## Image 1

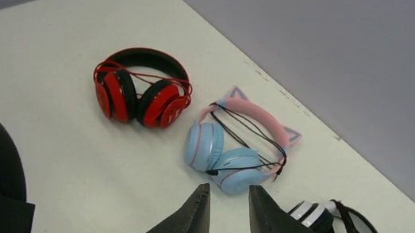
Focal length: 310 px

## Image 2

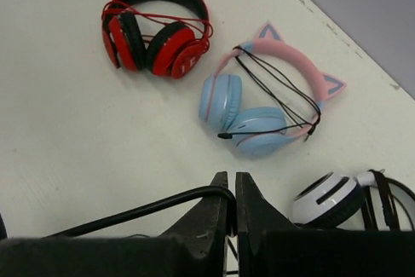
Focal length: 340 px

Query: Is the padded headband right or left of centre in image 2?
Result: right
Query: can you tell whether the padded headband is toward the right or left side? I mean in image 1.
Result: left
